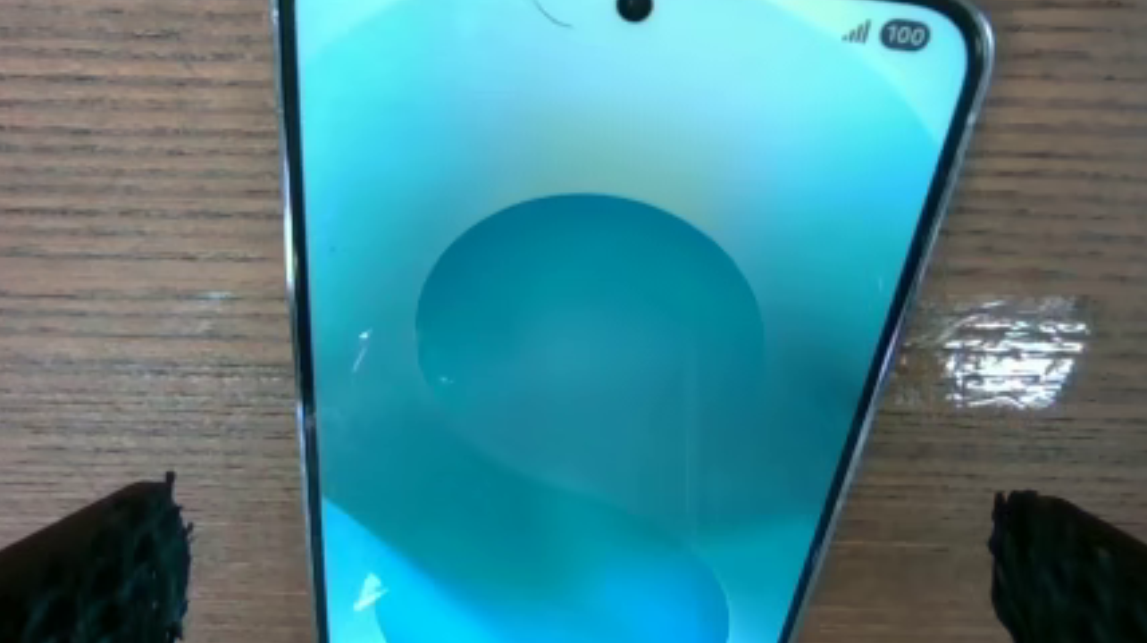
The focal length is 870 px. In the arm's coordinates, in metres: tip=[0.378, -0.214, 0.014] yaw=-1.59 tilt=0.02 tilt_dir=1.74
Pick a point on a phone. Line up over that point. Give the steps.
Phone: pixel (625, 132)
Spot straight below the gripper: (602, 426)
Error right in the image ≈ 0.002 m
Error up in the image ≈ 0.041 m
Image right, in the arm's axes = (cos(yaw), sin(yaw)) = (cos(-1.59), sin(-1.59)) = (-0.019, -1.000)
Image up, in the arm's axes = (-sin(yaw), cos(yaw)) = (1.000, -0.019)
Move = error right × image right + error up × image up = 0.002 × (-0.019, -1.000) + 0.041 × (1.000, -0.019) = (0.041, -0.003) m
Target = tip + move = (0.378, -0.214) + (0.041, -0.003) = (0.419, -0.217) m
Distance to move = √(0.041² + (-0.003)²) = 0.041 m
Already lined up (within 0.02 m)? 0.041 ≥ 0.02, so no
